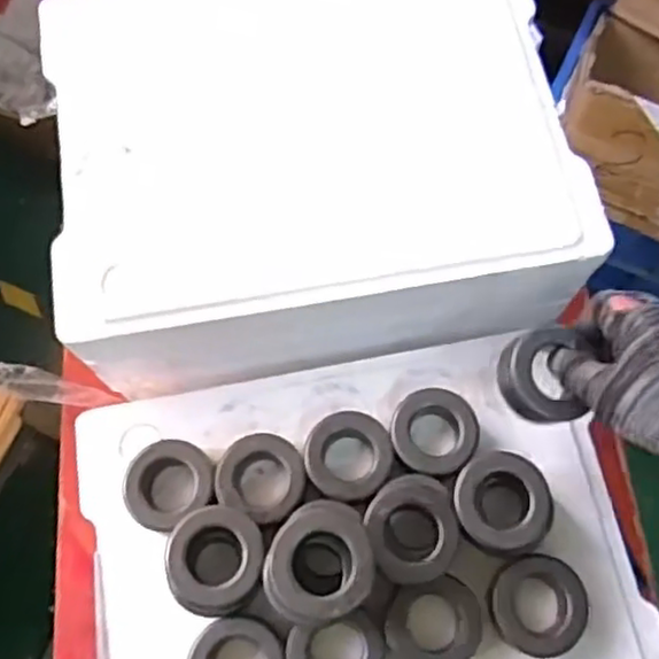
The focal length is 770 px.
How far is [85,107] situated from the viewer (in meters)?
0.555

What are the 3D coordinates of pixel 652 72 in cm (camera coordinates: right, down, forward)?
(52.4, -41.6, 120.9)

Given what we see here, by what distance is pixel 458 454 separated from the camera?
0.529m

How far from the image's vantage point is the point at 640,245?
4.017 ft

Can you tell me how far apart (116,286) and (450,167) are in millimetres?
252

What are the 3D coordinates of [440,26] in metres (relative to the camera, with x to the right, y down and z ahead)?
(0.086, -0.235, 0.583)

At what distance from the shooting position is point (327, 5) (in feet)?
1.942

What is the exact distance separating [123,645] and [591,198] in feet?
1.449

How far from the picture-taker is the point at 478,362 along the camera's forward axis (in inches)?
22.53

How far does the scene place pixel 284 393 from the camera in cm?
57.9

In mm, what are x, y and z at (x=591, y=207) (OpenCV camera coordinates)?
(183, -85, 524)

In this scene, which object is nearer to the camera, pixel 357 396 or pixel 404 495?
pixel 404 495

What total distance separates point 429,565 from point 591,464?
0.504 feet

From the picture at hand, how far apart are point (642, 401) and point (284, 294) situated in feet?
0.787

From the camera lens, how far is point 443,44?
57.9 centimetres

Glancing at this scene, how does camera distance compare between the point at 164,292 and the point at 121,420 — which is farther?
the point at 121,420

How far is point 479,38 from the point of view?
574 mm

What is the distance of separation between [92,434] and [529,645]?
1.094 ft

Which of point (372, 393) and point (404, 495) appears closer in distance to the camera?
point (404, 495)

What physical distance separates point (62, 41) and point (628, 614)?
0.571 m

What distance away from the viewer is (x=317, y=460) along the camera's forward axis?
1.741 ft
